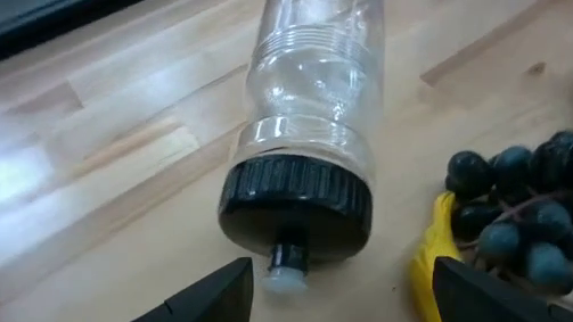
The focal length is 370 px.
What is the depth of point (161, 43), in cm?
29.0
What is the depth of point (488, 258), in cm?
16.1
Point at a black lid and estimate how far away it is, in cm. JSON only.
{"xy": [295, 204], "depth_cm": 13.6}
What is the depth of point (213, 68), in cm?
27.1
